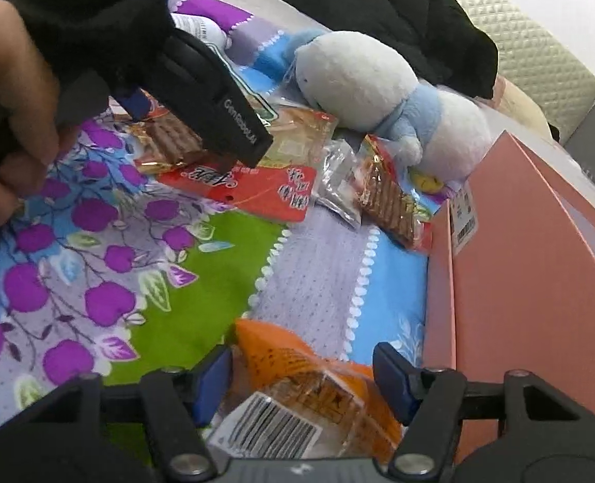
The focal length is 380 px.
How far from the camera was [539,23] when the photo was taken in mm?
1367

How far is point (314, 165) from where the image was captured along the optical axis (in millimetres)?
264

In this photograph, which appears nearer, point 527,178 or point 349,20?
point 527,178

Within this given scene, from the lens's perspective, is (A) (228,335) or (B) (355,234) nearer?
(A) (228,335)

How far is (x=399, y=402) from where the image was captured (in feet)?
0.32

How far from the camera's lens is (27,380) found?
4.14 inches

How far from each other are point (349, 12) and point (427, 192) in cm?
43.1

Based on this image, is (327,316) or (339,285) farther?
(339,285)

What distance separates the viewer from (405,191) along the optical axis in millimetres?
353

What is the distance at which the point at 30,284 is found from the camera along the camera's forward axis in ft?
0.43

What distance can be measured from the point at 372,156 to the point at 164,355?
0.23 meters

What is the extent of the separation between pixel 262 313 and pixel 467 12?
1864mm

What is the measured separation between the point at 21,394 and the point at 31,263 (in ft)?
0.20

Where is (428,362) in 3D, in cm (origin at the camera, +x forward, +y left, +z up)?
(20.1, -7.4, -6.8)

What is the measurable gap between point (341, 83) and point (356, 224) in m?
0.16

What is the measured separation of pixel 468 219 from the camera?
10.50 inches

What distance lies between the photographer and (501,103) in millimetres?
973

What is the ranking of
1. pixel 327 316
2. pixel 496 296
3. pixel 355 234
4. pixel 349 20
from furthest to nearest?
pixel 349 20
pixel 355 234
pixel 327 316
pixel 496 296

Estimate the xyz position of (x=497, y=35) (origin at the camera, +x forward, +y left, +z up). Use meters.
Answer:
(1.452, -0.935, 0.995)

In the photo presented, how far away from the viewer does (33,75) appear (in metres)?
0.11

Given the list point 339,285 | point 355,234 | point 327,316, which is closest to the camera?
point 327,316

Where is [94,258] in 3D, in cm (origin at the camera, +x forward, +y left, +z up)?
(15.9, 9.3, -0.7)

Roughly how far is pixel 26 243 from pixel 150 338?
0.241 ft
